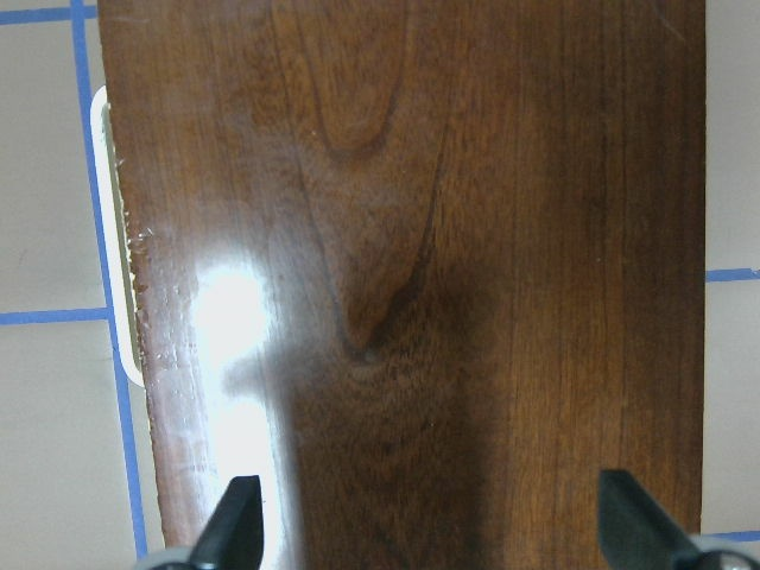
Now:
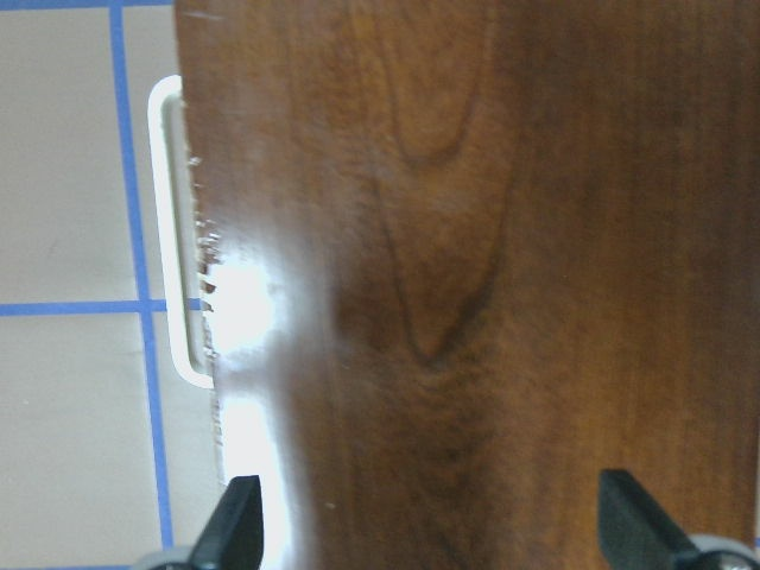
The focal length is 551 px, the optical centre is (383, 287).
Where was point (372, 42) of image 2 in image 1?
[292, 38]
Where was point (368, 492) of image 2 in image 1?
[307, 487]
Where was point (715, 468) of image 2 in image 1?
[657, 457]
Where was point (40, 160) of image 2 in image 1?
[8, 171]
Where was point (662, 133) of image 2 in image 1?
[585, 121]
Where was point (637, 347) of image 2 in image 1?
[570, 336]
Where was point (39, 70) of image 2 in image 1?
[5, 82]
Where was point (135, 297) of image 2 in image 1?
[104, 304]
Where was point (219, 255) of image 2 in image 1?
[148, 255]
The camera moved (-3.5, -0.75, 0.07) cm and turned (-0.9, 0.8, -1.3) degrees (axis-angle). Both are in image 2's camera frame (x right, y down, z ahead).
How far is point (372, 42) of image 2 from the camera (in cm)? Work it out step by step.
In image 1: (292, 38)
Lens distortion: small
Without the rotation = (292, 38) rotated by (0.9, -0.8, 1.3) degrees = (289, 25)
Parallax in x = 289 - 372 = -83 px
Pixels from centre = 289 - 383 = -94 px
Depth = (focal length * move right - pixels from centre * move ahead) / parallax = (551 * (-3.5) - (-94) * 0.07) / (-83) = (-1928.5 - (-6.58)) / (-83) = -1921.92 / (-83) = 23.2 cm
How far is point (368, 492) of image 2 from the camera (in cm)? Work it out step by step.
In image 1: (307, 487)
Lens distortion: small
Without the rotation = (307, 487) rotated by (0.9, -0.8, 1.3) degrees = (295, 476)
Parallax in x = 295 - 368 = -73 px
Pixels from centre = 295 - 383 = -88 px
Depth = (focal length * move right - pixels from centre * move ahead) / parallax = (551 * (-3.5) - (-88) * 0.07) / (-73) = (-1928.5 - (-6.16)) / (-73) = -1922.34 / (-73) = 26.3 cm
